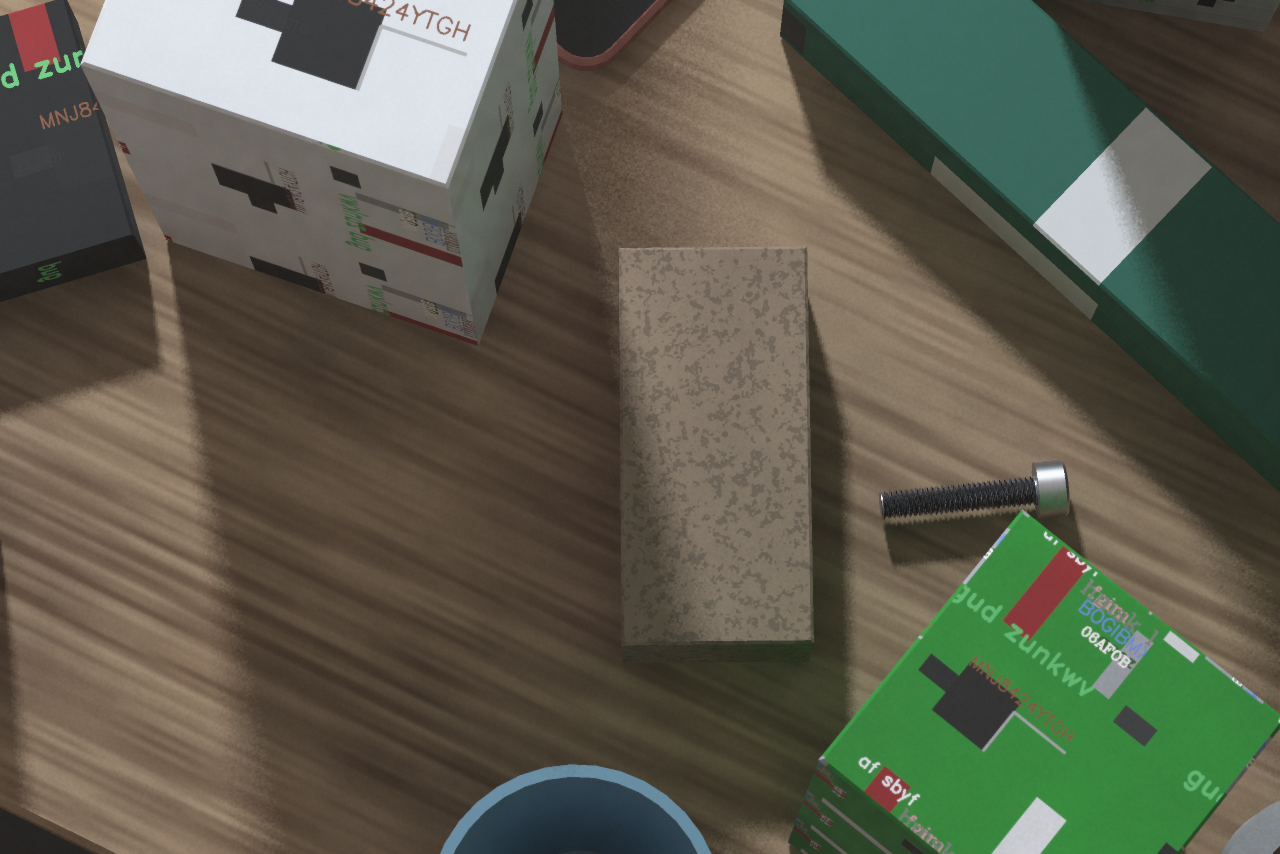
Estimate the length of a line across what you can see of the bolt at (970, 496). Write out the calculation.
Physical span ≈ 5.0 cm
Opposite edges: (879, 506), (1068, 487)
Span in the image = √((1068 − 879)² + (506 − 487)²) = 190 px
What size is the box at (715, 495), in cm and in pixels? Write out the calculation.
Physical span ≈ 10.8 cm
Opposite edges: (714, 247), (717, 661)
Span in the image = √((717 − 714)² + (661 − 247)²) = 414 px
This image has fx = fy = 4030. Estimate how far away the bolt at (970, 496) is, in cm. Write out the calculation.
Depth = focal length × physical span ÷ span in the image = 4030 × 5.0 ÷ 190 = 106.1 cm
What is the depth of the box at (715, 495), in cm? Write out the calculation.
Depth = focal length × physical span ÷ span in the image = 4030 × 10.8 ÷ 414 = 105.1 cm
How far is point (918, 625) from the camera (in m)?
1.065
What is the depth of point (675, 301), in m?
1.046
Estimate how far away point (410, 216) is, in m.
0.955
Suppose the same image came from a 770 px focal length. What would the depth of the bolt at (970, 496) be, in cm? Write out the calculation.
Depth = focal length × physical span ÷ span in the image = 770 × 5.0 ÷ 190 = 20.3 cm
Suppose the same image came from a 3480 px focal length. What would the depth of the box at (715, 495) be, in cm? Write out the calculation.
Depth = focal length × physical span ÷ span in the image = 3480 × 10.8 ÷ 414 = 90.8 cm
